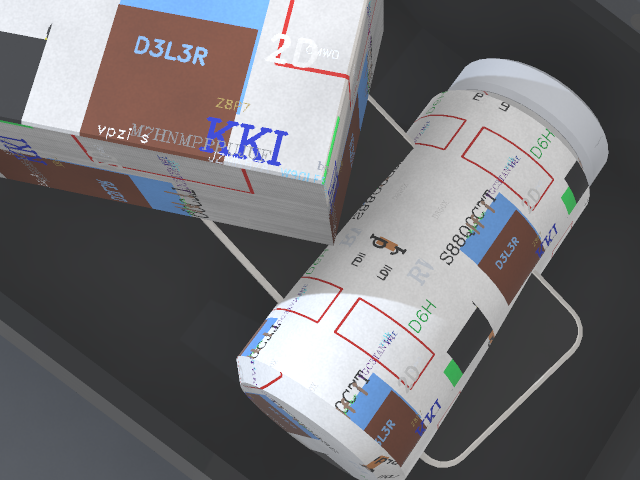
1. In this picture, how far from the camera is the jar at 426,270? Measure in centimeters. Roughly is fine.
31 centimetres
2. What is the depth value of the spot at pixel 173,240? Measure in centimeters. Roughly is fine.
37 centimetres
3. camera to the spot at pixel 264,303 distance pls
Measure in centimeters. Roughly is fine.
37 centimetres
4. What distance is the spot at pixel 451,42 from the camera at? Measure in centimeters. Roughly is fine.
40 centimetres
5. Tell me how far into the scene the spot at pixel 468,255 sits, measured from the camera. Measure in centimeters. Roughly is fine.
32 centimetres
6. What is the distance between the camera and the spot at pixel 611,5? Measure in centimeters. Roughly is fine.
43 centimetres
